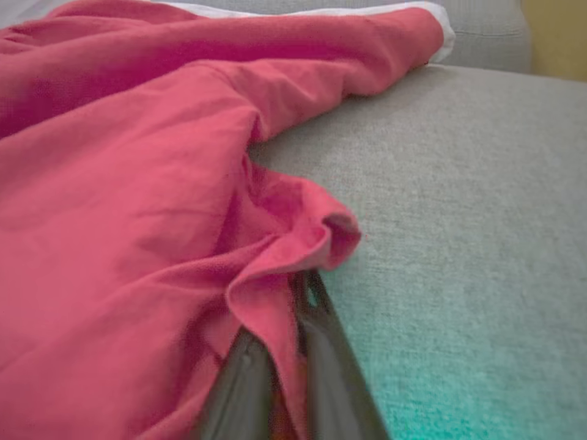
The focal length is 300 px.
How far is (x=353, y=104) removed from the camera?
0.171 metres

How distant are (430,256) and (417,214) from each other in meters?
0.019

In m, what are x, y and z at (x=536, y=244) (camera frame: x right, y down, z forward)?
(0.088, 0.009, 0.109)

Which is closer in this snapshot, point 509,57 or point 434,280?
point 434,280

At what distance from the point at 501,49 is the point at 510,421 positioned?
438mm

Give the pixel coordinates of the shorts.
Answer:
(81, 213)

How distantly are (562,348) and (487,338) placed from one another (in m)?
0.023

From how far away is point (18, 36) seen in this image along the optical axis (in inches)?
6.40

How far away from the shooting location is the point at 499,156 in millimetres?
139

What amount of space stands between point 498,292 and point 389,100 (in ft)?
0.386

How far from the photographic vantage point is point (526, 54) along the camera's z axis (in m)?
0.386

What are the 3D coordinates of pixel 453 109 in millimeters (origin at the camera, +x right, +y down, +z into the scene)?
(84, -58, 163)

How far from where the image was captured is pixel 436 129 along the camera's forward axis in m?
0.151

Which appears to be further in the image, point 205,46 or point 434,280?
point 205,46

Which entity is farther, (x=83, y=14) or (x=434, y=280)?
(x=83, y=14)

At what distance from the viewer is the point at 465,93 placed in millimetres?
174

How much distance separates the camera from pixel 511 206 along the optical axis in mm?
120

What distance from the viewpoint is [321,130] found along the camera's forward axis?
15.1 cm
